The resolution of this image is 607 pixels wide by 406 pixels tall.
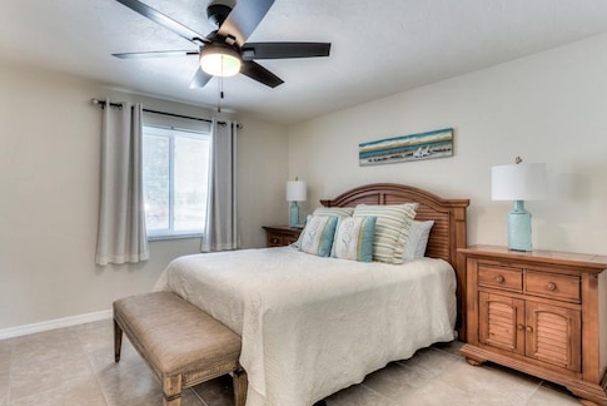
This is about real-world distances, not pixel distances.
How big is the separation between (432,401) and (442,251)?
1364 millimetres

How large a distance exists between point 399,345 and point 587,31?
8.30 feet

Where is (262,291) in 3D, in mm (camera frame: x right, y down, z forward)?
(-237, 482, 1724)

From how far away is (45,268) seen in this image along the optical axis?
9.05ft

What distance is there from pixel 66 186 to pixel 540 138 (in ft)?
13.7

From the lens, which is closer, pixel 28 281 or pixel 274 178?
pixel 28 281

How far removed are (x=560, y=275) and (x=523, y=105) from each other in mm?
1368

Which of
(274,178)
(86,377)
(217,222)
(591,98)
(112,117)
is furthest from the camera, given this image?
(274,178)

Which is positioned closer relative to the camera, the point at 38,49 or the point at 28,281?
the point at 38,49

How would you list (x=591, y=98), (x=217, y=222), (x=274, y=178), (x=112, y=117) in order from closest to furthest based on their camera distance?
(x=591, y=98) < (x=112, y=117) < (x=217, y=222) < (x=274, y=178)

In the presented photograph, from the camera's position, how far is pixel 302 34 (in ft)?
7.38

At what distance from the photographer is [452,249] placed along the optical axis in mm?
3017

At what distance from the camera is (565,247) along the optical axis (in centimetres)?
260

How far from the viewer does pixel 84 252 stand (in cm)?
298

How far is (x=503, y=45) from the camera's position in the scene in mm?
2580

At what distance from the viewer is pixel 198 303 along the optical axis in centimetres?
210

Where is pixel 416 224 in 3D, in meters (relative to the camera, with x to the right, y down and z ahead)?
(1.00, 0.20, 3.04)

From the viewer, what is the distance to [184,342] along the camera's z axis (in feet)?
5.17

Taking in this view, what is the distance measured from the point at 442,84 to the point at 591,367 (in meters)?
2.44

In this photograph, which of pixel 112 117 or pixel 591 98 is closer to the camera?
pixel 591 98

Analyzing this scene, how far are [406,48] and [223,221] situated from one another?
271 cm

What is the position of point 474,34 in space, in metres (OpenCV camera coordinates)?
(1.19, -1.19, 2.39)

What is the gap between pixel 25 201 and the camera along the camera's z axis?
8.72ft
